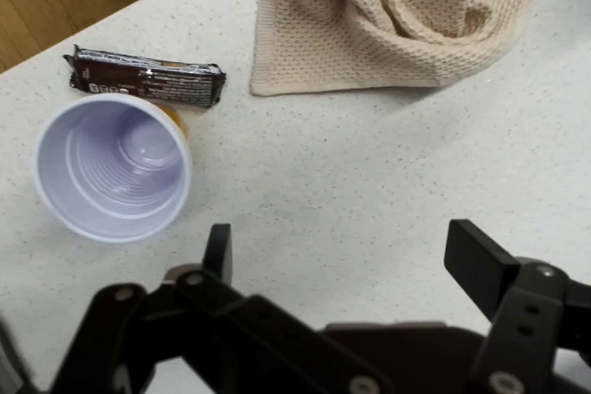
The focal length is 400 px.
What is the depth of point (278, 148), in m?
0.377
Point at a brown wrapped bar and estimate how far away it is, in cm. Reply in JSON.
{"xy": [145, 79], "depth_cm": 33.1}
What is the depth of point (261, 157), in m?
0.379
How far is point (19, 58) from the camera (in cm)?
106.6
